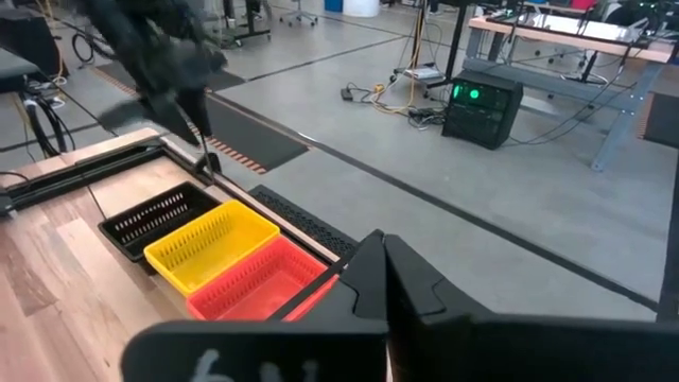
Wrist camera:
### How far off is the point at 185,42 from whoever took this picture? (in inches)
16.1 in

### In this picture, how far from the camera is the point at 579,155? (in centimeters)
277.2 cm

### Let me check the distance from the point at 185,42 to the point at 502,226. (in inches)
79.3 in

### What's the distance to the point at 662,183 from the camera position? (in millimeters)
2487 mm

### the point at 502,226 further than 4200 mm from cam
no

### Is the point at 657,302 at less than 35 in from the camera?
no

